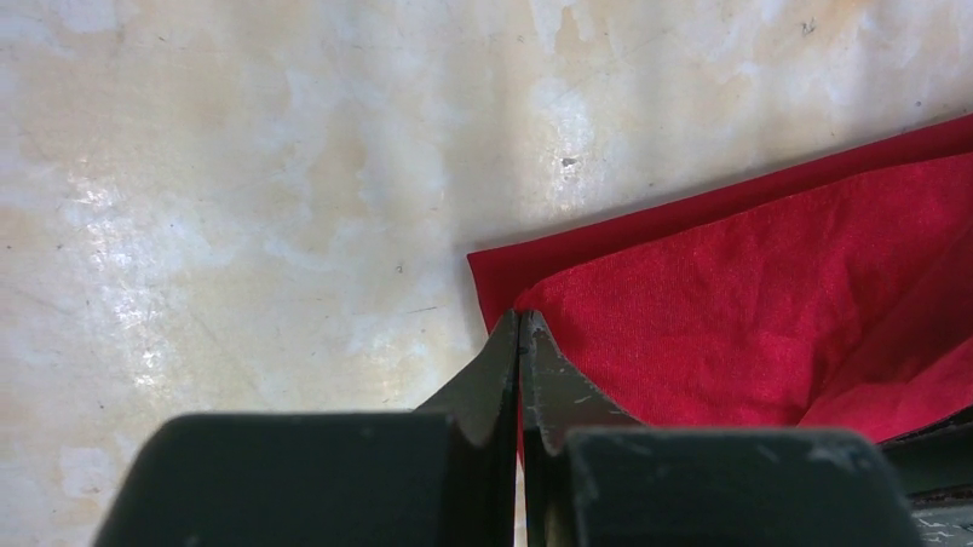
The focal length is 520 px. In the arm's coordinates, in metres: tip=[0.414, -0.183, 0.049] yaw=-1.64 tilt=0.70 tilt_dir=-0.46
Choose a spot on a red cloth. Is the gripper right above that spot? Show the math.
Red cloth: pixel (771, 304)
Where the gripper would land: (496, 296)
Offset right in the picture ~ 0.113 m
Offset up in the picture ~ -0.013 m
Picture right, in the arm's axes = (cos(yaw), sin(yaw)) = (cos(-1.64), sin(-1.64)) = (-0.069, -0.998)
Picture up, in the arm's axes = (-sin(yaw), cos(yaw)) = (0.998, -0.069)
Move = offset right * picture right + offset up * picture up = 0.113 * (-0.069, -0.998) + (-0.013) * (0.998, -0.069) = (-0.021, -0.112) m
Target = tip + move = (0.414, -0.183) + (-0.021, -0.112) = (0.393, -0.295) m
Length of the move = sqrt((-0.021)**2 + (-0.112)**2) = 0.114 m
Lined up (within 0.02 m)? 0.114 >= 0.02, so no
